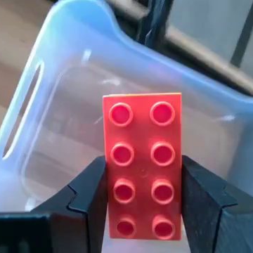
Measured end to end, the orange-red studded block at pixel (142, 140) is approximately 2.4 inches.
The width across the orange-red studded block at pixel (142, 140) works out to 1.2 inches.
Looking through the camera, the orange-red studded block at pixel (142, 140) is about 3.6 inches away.
